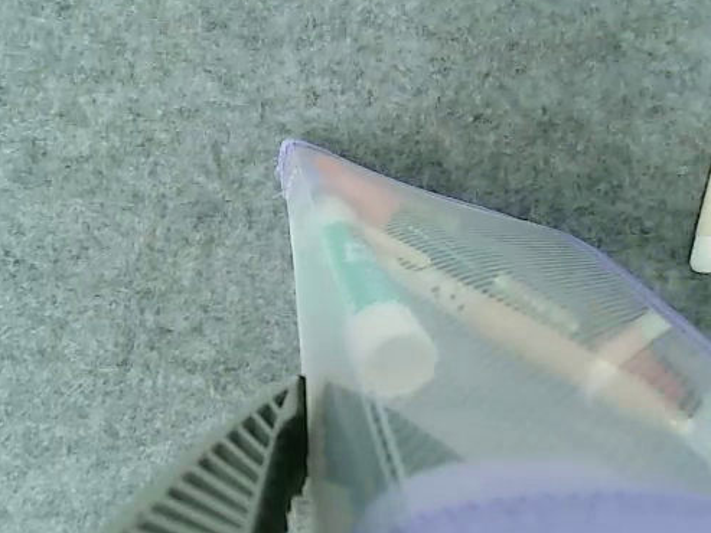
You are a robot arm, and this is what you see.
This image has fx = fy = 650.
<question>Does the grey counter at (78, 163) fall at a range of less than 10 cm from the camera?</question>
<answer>no</answer>
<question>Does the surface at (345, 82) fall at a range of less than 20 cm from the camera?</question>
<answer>no</answer>
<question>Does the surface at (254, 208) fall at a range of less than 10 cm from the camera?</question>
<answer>no</answer>
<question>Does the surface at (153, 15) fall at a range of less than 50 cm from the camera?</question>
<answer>yes</answer>
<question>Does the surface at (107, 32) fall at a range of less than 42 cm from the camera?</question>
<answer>yes</answer>
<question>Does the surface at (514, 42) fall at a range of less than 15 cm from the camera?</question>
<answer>no</answer>
